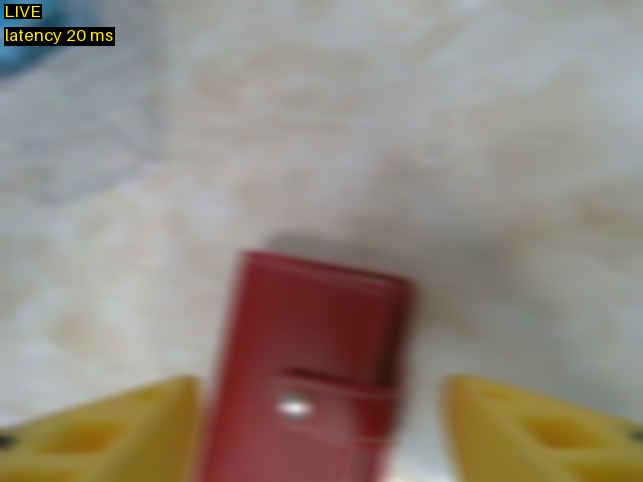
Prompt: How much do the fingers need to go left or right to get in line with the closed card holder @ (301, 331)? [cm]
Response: left 0.8

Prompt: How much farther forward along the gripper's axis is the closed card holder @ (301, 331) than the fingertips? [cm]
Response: 5.6

